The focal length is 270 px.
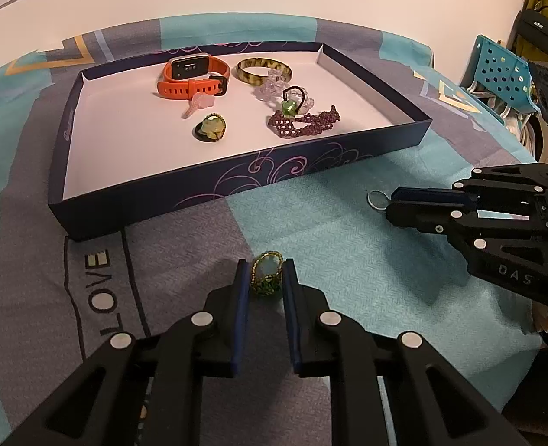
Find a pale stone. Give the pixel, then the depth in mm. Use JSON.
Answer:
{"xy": [267, 273], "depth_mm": 132}

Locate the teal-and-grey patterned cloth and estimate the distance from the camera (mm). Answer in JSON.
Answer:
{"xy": [348, 233], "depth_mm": 156}

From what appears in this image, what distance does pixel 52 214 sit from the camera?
124mm

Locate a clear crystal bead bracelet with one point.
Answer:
(268,90)

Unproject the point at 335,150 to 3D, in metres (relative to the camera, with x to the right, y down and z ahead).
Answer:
(0.041, -0.048, 0.169)

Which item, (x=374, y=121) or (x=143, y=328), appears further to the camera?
(x=374, y=121)

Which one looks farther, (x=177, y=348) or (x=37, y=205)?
(x=37, y=205)

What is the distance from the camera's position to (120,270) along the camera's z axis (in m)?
0.118

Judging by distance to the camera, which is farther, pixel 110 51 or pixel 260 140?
pixel 110 51

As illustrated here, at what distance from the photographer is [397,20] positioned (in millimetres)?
404

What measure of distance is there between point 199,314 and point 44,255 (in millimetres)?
109

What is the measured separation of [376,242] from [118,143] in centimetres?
19.1

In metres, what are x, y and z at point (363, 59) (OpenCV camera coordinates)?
(0.145, -0.253, 0.344)

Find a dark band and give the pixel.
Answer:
[290, 105]

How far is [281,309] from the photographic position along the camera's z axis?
0.124 meters

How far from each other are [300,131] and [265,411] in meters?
0.186

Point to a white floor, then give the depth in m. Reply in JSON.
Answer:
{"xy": [124, 144], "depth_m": 0.167}

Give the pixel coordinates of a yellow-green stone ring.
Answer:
(211, 127)

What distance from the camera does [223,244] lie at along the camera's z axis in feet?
0.455

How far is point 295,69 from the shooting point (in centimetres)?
28.0

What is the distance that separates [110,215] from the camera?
120 millimetres

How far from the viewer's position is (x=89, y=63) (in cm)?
24.6

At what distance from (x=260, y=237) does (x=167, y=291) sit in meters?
0.057
